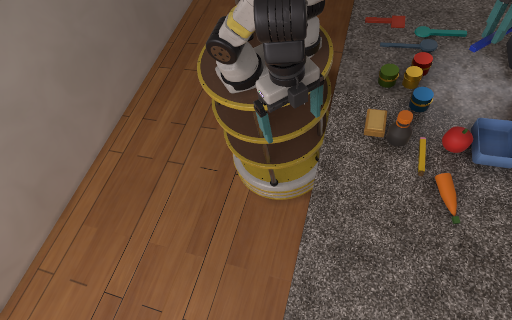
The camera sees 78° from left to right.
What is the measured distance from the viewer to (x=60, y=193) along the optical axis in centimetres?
212.8

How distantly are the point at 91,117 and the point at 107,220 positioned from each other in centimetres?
76.5

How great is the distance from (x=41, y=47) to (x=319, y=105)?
6.265 feet

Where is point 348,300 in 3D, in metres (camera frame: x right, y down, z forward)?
(0.225, 0.342, 0.764)

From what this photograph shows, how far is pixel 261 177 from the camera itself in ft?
5.962

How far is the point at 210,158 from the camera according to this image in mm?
2194

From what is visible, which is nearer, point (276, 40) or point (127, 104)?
point (276, 40)

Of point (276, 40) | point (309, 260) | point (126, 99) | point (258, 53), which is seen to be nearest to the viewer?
point (276, 40)

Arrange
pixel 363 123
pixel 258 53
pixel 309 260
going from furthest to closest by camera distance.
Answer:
1. pixel 258 53
2. pixel 363 123
3. pixel 309 260

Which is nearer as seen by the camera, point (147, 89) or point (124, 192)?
point (124, 192)

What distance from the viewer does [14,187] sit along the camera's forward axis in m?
1.826

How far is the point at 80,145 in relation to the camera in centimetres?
222.1

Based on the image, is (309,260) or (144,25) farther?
(144,25)

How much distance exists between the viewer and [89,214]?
6.962 feet

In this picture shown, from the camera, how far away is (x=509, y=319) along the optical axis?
0.692m

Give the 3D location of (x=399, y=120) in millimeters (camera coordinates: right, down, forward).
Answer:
(405, -111, 885)

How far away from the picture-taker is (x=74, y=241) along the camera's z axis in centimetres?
203.4

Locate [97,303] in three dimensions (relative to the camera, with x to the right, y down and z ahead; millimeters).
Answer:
(-909, 823, 1800)

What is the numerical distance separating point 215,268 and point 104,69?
5.414ft

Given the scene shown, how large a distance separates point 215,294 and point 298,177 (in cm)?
78.9

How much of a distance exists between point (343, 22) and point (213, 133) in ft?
4.946

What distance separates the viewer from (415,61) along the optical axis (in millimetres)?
1049

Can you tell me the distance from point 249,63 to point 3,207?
5.475 feet
